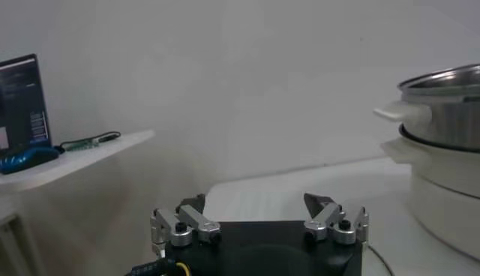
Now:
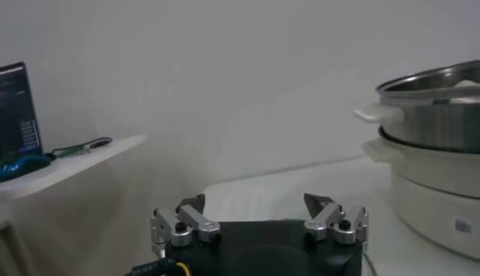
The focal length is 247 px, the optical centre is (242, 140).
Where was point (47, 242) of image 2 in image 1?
[54, 236]
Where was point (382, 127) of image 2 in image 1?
[403, 126]
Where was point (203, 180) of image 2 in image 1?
[211, 179]
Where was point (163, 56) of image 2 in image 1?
[174, 51]
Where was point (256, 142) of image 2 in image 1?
[265, 141]
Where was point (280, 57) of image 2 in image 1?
[293, 53]
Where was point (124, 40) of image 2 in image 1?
[134, 34]
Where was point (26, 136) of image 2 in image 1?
[36, 128]
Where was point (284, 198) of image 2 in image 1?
[295, 198]
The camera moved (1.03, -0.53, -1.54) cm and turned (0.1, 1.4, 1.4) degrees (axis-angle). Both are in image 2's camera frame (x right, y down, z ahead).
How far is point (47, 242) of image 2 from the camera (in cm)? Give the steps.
Same point in image 1: (54, 236)
Lens distortion: small
With the camera's turn undone = (54, 236) rotated by (-0.1, -1.4, -1.4) degrees = (47, 243)
Disparity in y = 243 - 242 = 1 px, too small to triangulate
Estimated depth ≈ 94.0 cm
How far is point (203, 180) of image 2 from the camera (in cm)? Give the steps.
Same point in image 1: (211, 179)
Lens distortion: small
With the camera's turn undone = (211, 179) rotated by (-0.1, -1.4, -1.4) degrees = (206, 180)
Disparity in x = 206 - 203 = 3 px, too small to triangulate
Estimated depth ≈ 79.1 cm
